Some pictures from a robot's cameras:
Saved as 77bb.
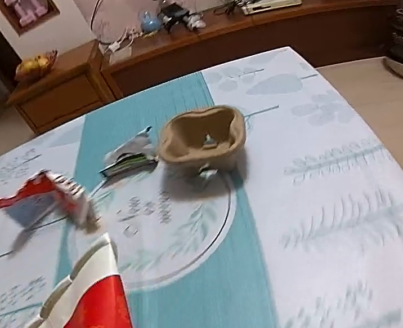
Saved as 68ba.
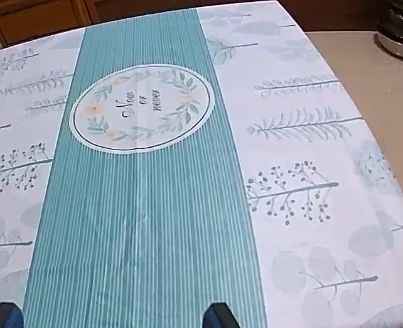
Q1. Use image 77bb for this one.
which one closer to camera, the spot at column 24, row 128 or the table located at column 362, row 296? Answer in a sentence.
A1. Looking at the spot at column 24, row 128 and the table located at column 362, row 296, what sits nearer the lens is the table located at column 362, row 296.

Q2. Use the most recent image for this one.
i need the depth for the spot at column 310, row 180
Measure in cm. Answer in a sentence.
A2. Along the camera's viewing axis, the spot at column 310, row 180 is 41.3 cm out.

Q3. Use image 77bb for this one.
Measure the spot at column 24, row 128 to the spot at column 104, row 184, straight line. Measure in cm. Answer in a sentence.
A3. From the spot at column 24, row 128 to the spot at column 104, row 184 it is 237.7 cm.

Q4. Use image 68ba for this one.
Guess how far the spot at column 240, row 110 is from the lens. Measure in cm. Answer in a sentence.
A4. In camera coordinates, the spot at column 240, row 110 has a depth of 50.2 cm.

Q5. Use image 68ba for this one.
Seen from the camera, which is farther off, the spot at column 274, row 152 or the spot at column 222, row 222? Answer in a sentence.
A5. Measured from the camera, the farther of the spot at column 274, row 152 and the spot at column 222, row 222 is the spot at column 274, row 152.

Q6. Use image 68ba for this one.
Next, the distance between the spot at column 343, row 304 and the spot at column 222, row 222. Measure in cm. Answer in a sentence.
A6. The spot at column 343, row 304 and the spot at column 222, row 222 are 14.4 cm apart.

